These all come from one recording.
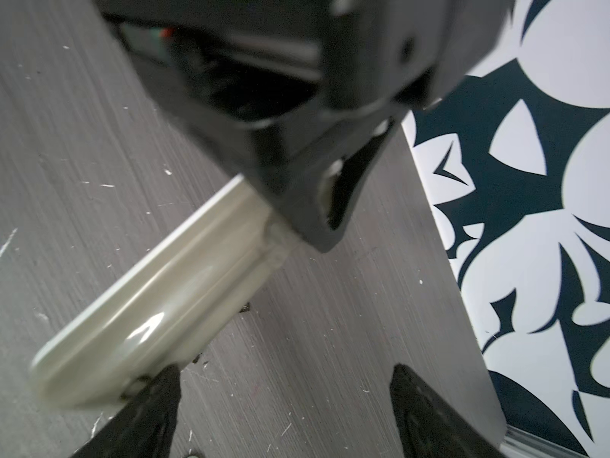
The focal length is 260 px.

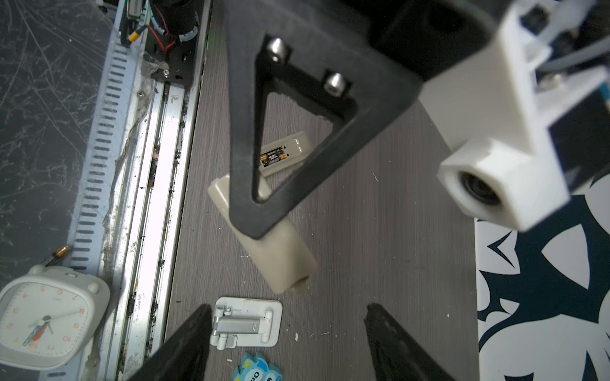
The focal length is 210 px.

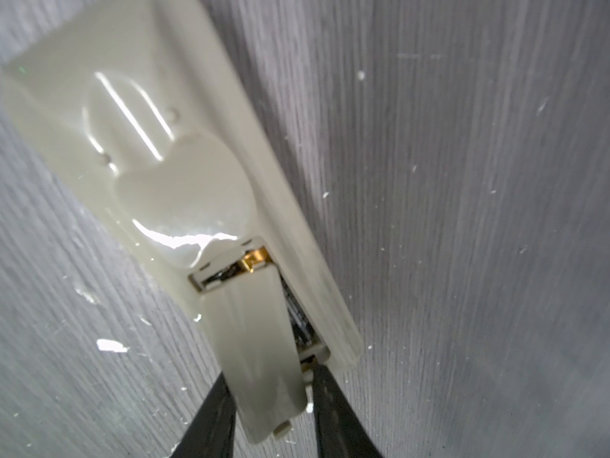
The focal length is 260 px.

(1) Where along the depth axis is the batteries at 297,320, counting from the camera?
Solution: ~8.6 centimeters
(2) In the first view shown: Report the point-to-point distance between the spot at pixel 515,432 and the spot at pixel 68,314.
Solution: ~86.8 centimeters
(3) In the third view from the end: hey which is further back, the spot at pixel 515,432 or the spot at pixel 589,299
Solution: the spot at pixel 515,432
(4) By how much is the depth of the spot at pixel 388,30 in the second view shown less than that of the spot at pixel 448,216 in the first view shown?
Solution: 50.6 centimeters
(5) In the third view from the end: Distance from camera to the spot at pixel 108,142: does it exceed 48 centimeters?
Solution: no
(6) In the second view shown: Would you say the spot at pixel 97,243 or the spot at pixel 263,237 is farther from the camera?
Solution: the spot at pixel 97,243
